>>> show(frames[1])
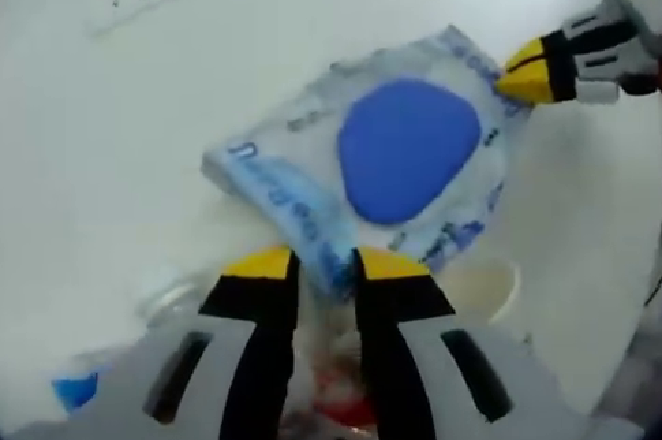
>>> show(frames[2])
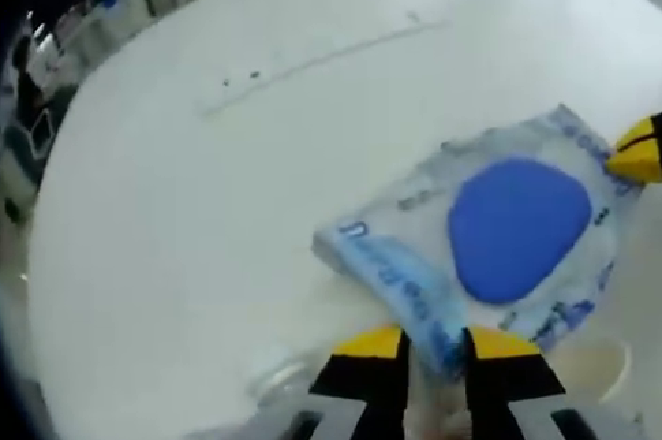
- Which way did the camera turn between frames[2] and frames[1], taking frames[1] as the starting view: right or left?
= left
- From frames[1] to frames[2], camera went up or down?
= up
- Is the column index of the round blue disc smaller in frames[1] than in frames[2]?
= yes
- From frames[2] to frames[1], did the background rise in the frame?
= yes
